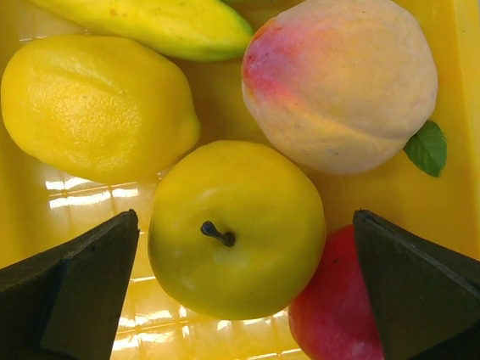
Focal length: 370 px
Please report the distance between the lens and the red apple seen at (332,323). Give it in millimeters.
Approximately 143 mm
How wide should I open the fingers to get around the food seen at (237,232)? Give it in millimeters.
Approximately 69 mm
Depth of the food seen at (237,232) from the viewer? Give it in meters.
Approximately 0.140 m
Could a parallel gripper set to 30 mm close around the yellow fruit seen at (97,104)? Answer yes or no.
No
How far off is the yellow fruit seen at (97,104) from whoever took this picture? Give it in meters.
Approximately 0.140 m
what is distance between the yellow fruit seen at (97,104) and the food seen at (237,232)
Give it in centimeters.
Approximately 7.2 cm
